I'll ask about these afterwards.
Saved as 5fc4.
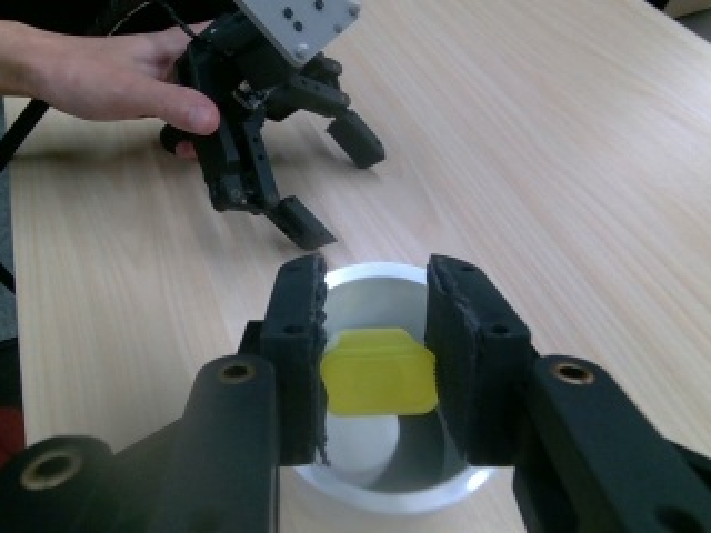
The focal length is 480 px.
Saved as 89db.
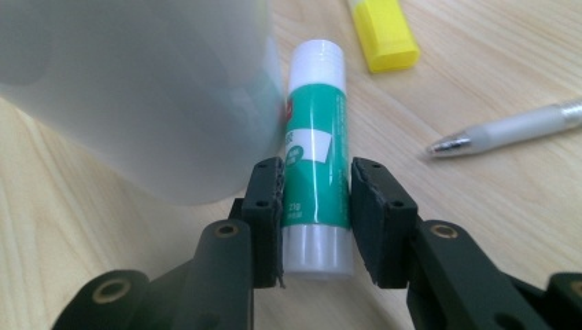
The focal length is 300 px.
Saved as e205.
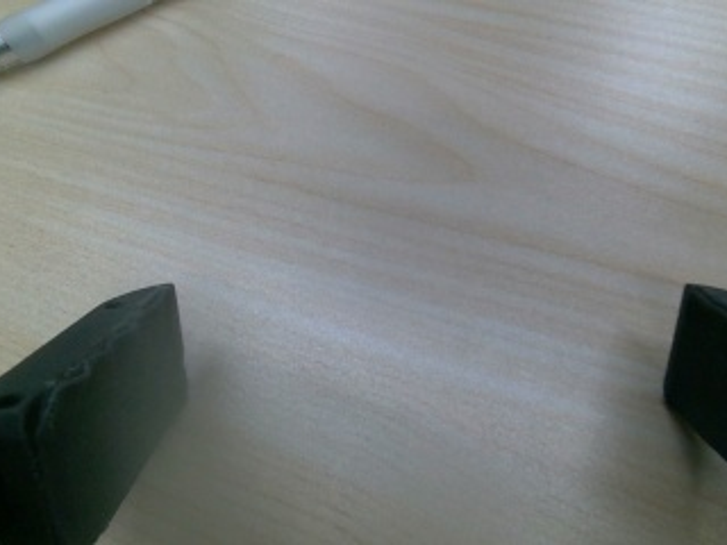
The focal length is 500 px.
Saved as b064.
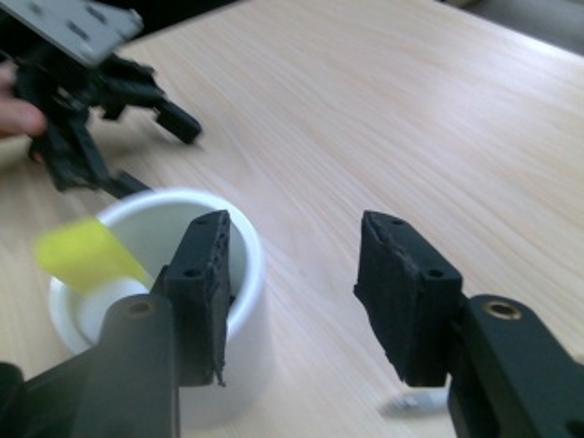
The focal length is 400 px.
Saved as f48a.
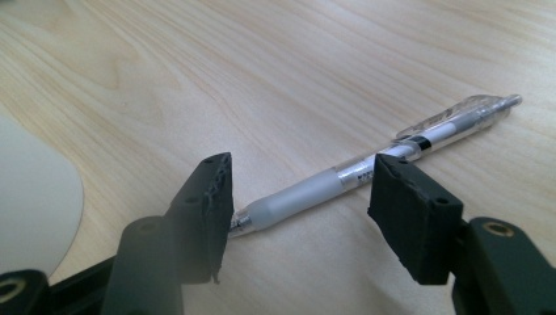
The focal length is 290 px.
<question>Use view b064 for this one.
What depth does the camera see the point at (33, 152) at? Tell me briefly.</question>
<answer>33.1 centimetres from the camera.</answer>
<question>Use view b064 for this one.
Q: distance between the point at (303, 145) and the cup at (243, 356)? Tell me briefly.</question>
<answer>Best guess: 21.8 centimetres.</answer>
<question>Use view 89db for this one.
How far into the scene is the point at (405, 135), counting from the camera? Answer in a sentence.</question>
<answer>The depth is 13.4 centimetres.</answer>
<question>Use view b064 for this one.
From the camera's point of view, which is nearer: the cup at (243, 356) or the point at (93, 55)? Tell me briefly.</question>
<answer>The cup at (243, 356), it seems.</answer>
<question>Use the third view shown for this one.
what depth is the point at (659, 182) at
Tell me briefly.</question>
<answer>Approximately 11.7 centimetres.</answer>
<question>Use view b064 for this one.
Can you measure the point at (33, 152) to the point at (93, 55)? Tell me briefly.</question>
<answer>15.6 centimetres or so.</answer>
